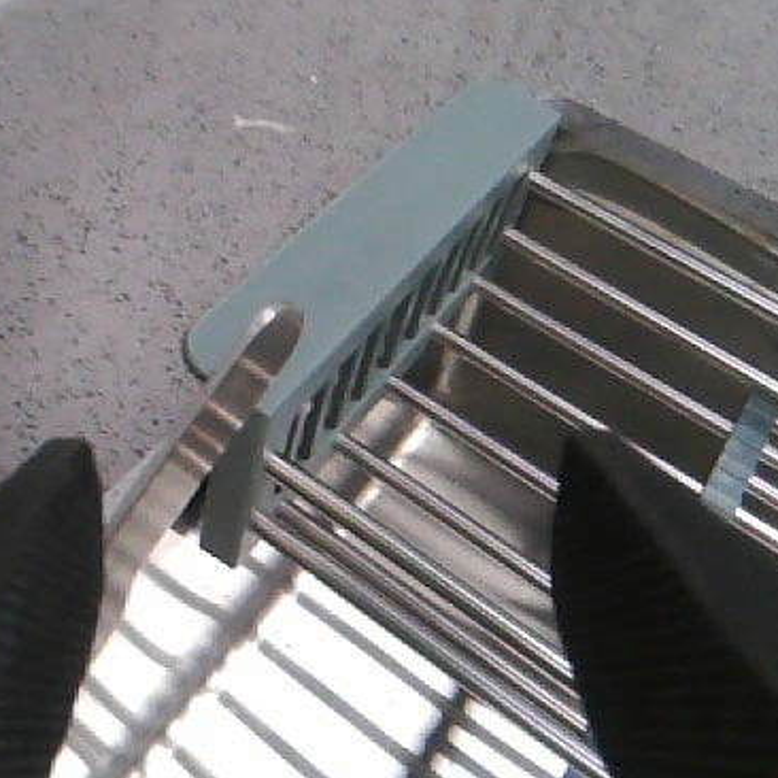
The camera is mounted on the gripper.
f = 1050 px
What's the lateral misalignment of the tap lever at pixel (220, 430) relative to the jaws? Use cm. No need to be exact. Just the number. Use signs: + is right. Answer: -2
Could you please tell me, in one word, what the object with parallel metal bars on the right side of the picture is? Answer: Rack
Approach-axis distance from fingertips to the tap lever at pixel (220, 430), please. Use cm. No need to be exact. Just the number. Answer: 7
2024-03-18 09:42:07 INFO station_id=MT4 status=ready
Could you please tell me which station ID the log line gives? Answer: Station ID MT4
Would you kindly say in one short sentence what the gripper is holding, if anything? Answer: The gripper's jaws are open and it does not appear to be holding anything.
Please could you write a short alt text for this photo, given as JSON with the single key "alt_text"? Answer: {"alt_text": "Open black gripper jaws above a metal-barred rack with a grey-green plastic end, beside a speckled grey surface"}
